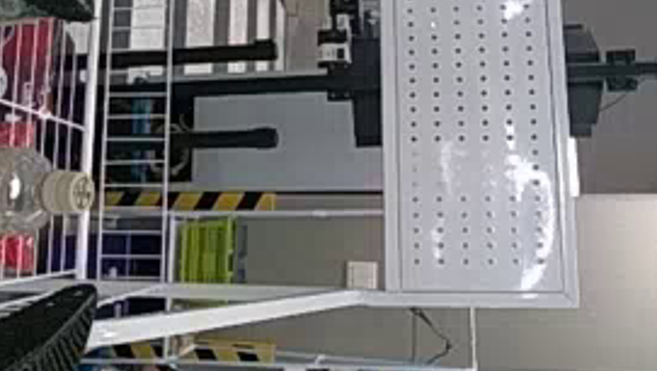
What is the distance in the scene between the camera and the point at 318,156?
2.28 m

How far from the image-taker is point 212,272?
191.6 centimetres

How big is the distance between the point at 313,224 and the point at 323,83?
0.86 metres

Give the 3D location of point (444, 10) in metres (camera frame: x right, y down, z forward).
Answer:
(0.127, -0.192, 0.571)

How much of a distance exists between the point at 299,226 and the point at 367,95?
88.0 centimetres

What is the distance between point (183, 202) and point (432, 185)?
1873mm

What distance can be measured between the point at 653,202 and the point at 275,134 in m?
1.48

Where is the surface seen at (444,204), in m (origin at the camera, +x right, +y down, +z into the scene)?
(0.120, 0.019, 0.556)

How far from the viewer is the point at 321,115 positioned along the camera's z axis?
2302 mm

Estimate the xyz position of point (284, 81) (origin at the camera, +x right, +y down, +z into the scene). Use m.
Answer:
(-0.128, -0.302, 1.505)

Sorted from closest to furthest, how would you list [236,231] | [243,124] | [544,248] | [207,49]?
[544,248] < [207,49] < [236,231] < [243,124]

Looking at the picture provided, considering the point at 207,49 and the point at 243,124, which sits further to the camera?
the point at 243,124

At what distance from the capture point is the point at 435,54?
1.863 ft

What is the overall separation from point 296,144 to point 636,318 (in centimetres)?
147.9

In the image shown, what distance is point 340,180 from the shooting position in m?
2.25

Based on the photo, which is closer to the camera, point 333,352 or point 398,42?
point 398,42

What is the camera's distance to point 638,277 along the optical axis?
6.770ft

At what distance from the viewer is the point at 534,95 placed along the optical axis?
0.56m

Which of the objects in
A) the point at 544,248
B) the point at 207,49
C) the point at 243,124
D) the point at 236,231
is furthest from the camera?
the point at 243,124

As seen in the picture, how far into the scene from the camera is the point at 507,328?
6.943ft

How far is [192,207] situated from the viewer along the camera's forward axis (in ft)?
7.42

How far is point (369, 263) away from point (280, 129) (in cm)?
69.6

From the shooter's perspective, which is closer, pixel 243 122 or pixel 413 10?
pixel 413 10
